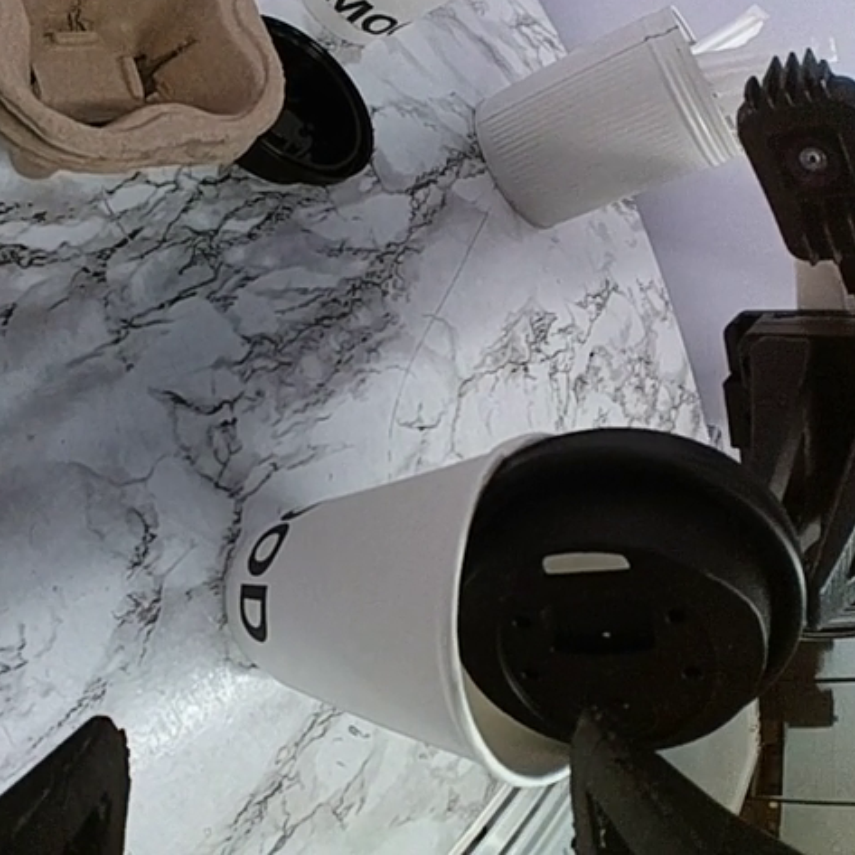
If objects were handed over in order from the top of the image to the bottom, which of the round black lid at (633, 591) or the ribbed white cylinder at (622, 118) would be handed over last?
The round black lid.
To retreat from the round black lid at (633, 591), should a gripper at the image's centre head left or right in the picture?
Left.
